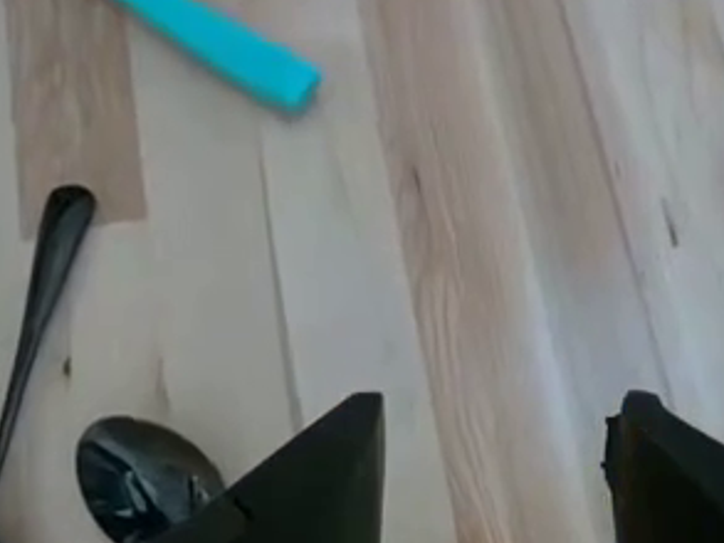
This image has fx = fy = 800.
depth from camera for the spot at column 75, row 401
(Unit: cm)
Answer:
roughly 27.7 cm
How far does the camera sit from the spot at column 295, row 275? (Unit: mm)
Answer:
roughly 281 mm
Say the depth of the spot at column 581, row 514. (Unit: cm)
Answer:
roughly 25.1 cm
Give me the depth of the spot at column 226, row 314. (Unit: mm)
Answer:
roughly 280 mm
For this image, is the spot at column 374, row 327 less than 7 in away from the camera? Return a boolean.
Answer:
false
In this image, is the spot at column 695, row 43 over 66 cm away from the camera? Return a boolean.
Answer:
false
